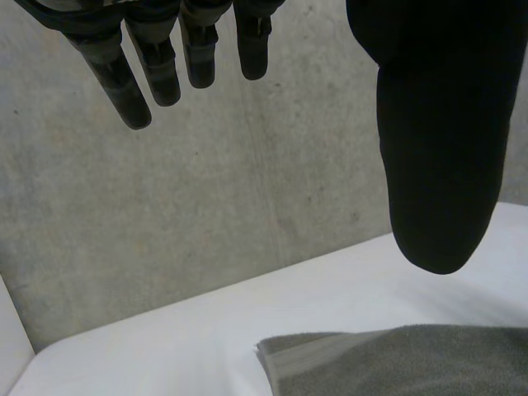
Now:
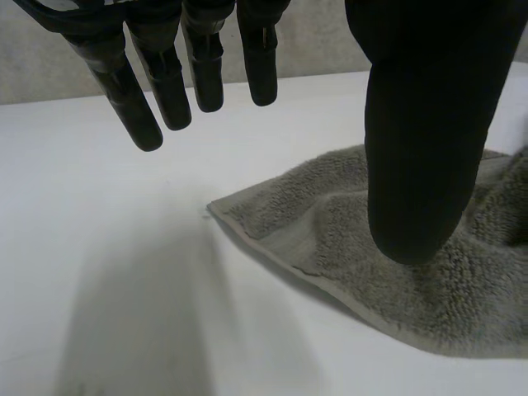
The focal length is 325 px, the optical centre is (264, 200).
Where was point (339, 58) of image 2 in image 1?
[338, 237]
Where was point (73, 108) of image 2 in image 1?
[125, 333]
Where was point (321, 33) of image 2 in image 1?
[318, 223]
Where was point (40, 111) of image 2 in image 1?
[100, 341]
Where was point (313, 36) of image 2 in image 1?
[312, 227]
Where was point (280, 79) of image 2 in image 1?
[291, 266]
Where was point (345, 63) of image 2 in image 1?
[345, 240]
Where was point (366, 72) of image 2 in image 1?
[365, 242]
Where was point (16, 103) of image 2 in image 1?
[82, 332]
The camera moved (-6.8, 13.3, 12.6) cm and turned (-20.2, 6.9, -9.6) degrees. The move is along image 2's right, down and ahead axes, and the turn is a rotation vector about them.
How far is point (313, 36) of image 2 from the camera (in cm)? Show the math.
Match in image 1: (312, 227)
Lens distortion: small
Without the rotation = (312, 227) rotated by (20.2, -6.9, 9.6) degrees = (278, 116)
Shift in y = 116 - 36 = 80 px
Pixels from centre = 116 - 200 = -84 px
Depth = (focal length × move down - pixels from centre × move ahead) / shift = (325 × 13.3 - (-84) × 12.6) / 80 = (4322.5 - (-1058.4)) / 80 = 5380.9 / 80 = 67.3 cm
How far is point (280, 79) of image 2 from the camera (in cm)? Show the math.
Match in image 1: (291, 266)
Lens distortion: small
Without the rotation = (291, 266) rotated by (20.2, -6.9, 9.6) degrees = (250, 151)
Shift in y = 151 - 79 = 72 px
Pixels from centre = 151 - 200 = -49 px
Depth = (focal length × move down - pixels from centre × move ahead) / shift = (325 × 13.3 - (-49) × 12.6) / 72 = (4322.5 - (-617.4)) / 72 = 4939.9 / 72 = 68.6 cm
